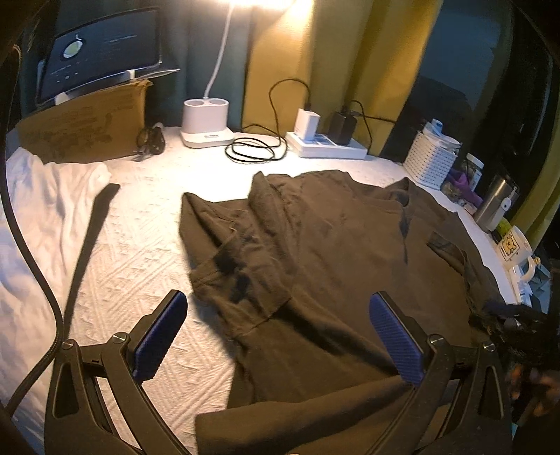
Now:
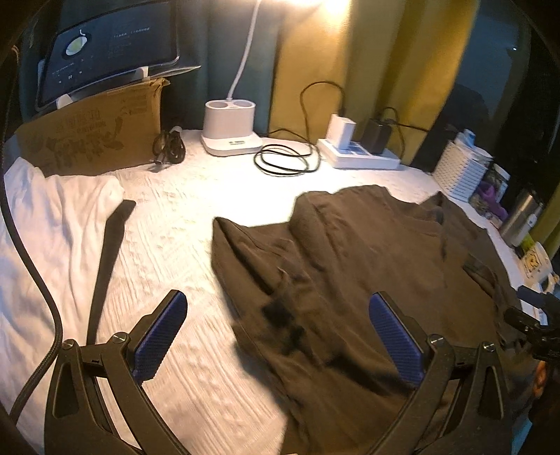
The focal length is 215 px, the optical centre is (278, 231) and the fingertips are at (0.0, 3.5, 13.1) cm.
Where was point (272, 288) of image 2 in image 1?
[226, 247]
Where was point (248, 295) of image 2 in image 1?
[205, 252]
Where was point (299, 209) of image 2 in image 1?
[255, 185]
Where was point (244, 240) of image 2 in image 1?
[206, 211]
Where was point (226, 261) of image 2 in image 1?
[190, 227]
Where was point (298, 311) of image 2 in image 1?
[247, 266]
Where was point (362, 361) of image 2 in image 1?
[308, 315]
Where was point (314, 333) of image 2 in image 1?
[262, 286]
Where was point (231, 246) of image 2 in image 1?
[196, 215]
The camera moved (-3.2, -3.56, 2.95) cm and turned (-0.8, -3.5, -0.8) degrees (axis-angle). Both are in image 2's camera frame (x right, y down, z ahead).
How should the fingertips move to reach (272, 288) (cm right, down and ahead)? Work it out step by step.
Match in image 1: (226, 247)
Lens distortion: small
Corrected for the turn = (226, 247) rotated by (0.8, 3.5, 0.8) degrees = (240, 243)
Parallax in y = 243 − 288 = -45 px
Pixels from centre = 243 − 231 = 12 px
Depth = (focal length × move down − pixels from centre × move ahead) / parallax = (215 × (-3.56) − 12 × 2.95) / (-45) = (-765.4 − 35.4) / (-45) = -800.8 / (-45) = 17.8 cm
Right of the camera = (x − centre x) × depth / focal length = (272 − 278) × 17.8 / 215 = -0.5 cm
Down from the camera = (y − centre y) × depth / focal length = (288 − 231) × 17.8 / 215 = 4.7 cm
From the fingertips = (right, down, depth) − fingertips = (-0.5, 4.7, 17.8) − (0.0, 3.5, 13.1) = (-0.5, 1.2, 4.7) cm
Between the fingers? no
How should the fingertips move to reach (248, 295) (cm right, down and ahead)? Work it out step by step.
Match in image 1: (205, 252)
Lens distortion: small
Corrected for the turn = (205, 252) rotated by (0.8, 3.5, 0.8) degrees = (219, 248)
Parallax in y = 248 − 295 = -47 px
Pixels from centre = 248 − 231 = 17 px
Depth = (focal length × move down − pixels from centre × move ahead) / parallax = (215 × (-3.56) − 17 × 2.95) / (-47) = (-765.4 − 50.15) / (-47) = -815.55 / (-47) = 17.4 cm
Right of the camera ≈ -2.5 cm
Down from the camera ≈ 5.3 cm
From the fingertips = (right, down, depth) − fingertips = (-2.5, 5.3, 17.4) − (0.0, 3.5, 13.1) = (-2.5, 1.8, 4.3) cm
Between the fingers? no
